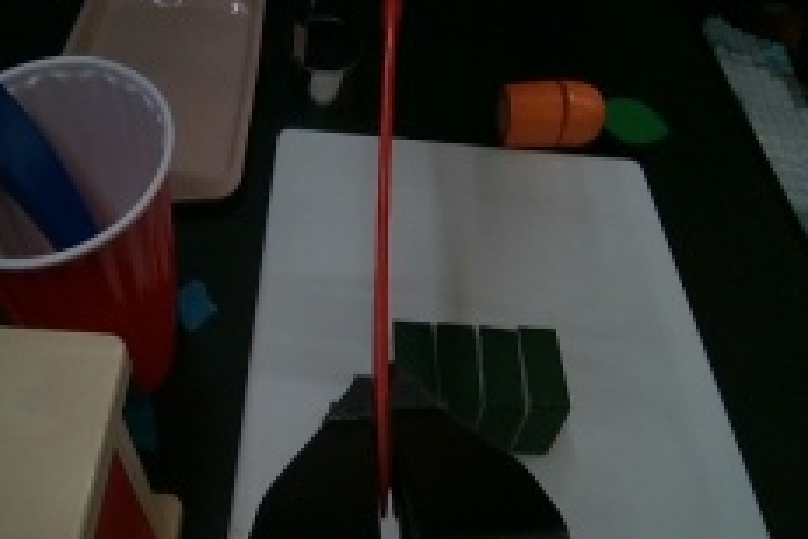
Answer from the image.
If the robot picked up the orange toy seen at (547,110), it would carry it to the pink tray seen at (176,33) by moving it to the left in the frame.
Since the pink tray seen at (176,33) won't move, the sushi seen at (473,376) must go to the left in the image to meet it.
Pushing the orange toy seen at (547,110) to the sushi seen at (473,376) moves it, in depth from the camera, closer
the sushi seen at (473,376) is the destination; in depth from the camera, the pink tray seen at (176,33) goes closer
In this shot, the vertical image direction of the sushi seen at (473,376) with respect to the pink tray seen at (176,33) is down.
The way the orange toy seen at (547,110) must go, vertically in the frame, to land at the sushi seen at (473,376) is down.
